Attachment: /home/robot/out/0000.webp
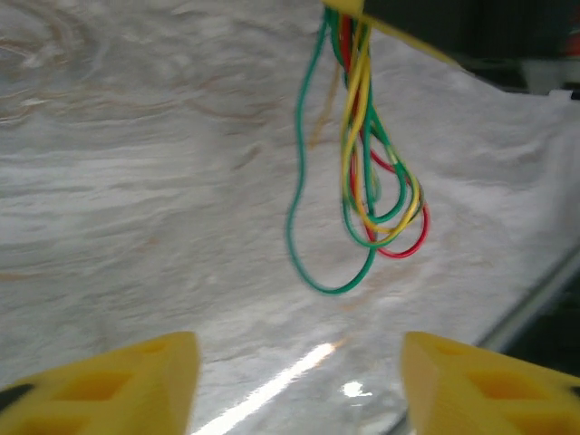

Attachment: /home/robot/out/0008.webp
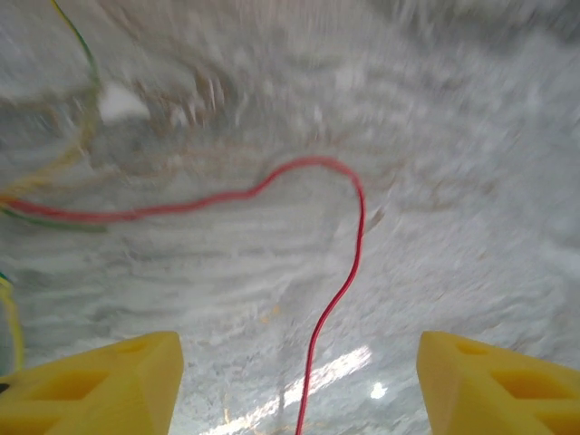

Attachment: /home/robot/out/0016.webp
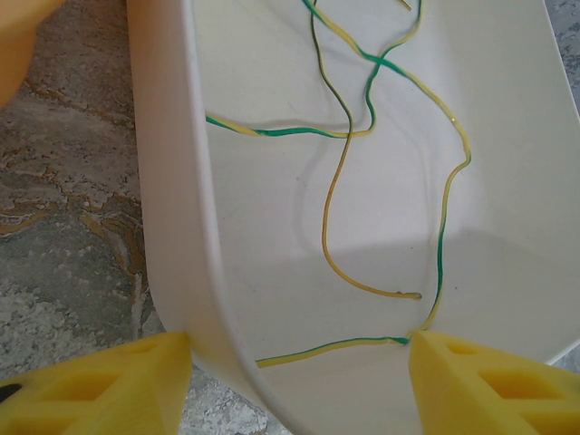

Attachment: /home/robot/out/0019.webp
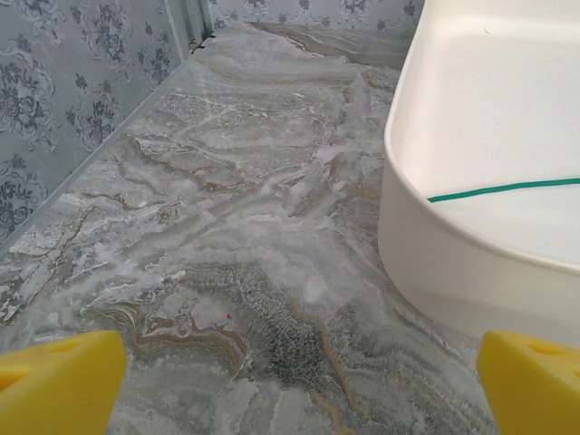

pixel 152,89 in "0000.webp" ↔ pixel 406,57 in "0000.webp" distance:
220 mm
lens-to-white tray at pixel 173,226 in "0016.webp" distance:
90 mm
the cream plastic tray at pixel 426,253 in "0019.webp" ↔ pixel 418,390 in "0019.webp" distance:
63 mm
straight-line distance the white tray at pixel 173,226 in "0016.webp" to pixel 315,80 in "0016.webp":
142 mm
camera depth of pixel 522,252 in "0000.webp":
324 mm
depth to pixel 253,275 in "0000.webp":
209 mm
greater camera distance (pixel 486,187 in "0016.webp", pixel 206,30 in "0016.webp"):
pixel 486,187 in "0016.webp"
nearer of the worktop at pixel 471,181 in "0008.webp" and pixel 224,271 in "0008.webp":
pixel 224,271 in "0008.webp"
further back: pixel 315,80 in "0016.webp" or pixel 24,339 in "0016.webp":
pixel 315,80 in "0016.webp"
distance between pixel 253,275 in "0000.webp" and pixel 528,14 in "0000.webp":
171 mm
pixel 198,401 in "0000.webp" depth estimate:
182 mm
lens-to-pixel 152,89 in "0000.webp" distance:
206 mm
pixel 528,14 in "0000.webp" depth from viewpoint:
77 mm
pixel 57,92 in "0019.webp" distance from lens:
294 mm
